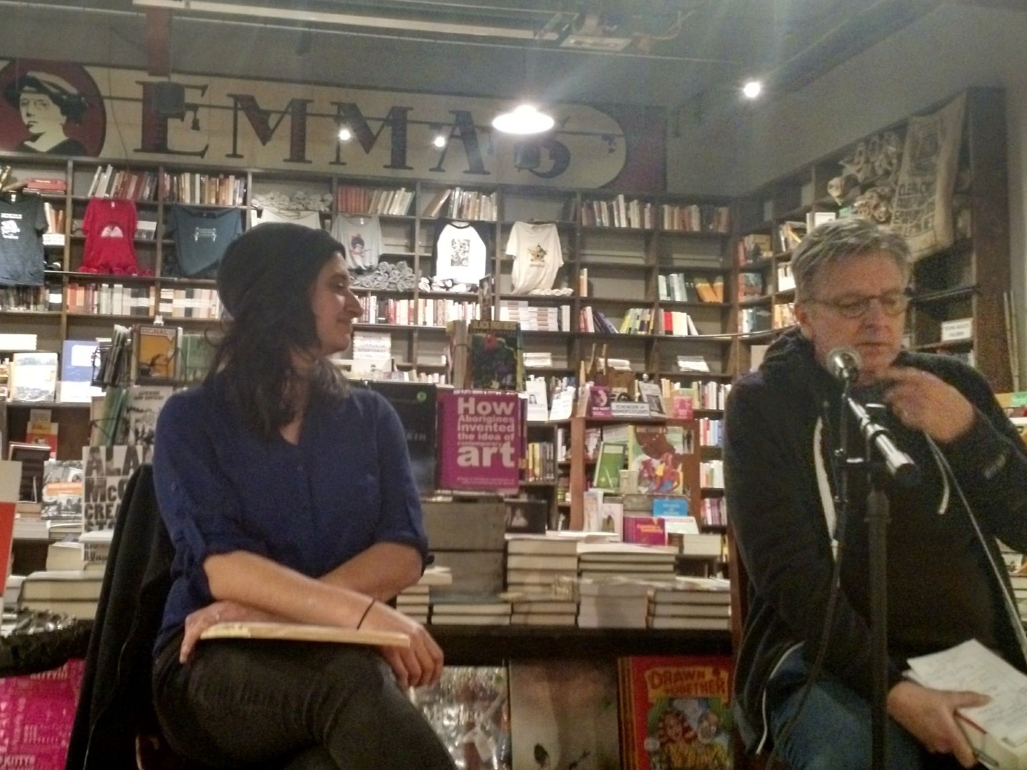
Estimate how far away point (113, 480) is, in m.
2.469
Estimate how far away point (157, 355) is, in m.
2.605
